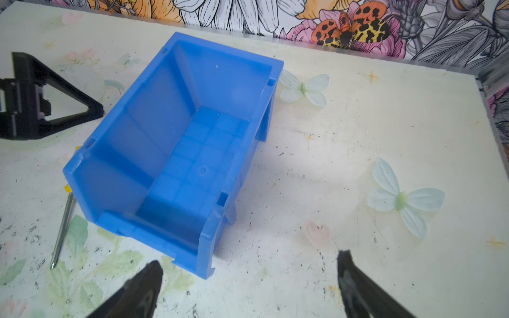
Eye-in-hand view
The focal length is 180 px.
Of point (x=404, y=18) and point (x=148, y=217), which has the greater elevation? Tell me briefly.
It's point (x=404, y=18).

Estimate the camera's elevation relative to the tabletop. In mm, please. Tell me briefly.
It's 264 mm up.

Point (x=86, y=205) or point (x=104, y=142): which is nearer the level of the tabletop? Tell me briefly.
Point (x=86, y=205) is lower.

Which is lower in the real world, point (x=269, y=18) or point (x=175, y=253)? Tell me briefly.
Point (x=269, y=18) is lower.

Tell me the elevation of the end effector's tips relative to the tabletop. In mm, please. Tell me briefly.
The drop is 158 mm.

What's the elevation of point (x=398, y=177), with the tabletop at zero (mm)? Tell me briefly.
Its height is 0 mm.

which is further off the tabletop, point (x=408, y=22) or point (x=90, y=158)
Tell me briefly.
It's point (x=90, y=158).

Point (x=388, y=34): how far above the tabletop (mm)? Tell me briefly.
It's 22 mm up.

